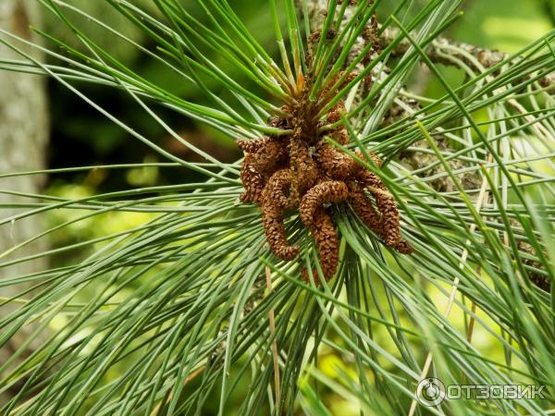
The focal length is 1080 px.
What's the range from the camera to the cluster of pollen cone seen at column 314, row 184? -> 41.1 cm
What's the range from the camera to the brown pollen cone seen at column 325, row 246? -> 40.1 cm
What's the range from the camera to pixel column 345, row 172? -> 40.6 cm
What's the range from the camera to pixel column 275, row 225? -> 40.8 cm
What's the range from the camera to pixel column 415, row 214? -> 43.3 cm
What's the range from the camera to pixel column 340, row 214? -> 42.1 cm
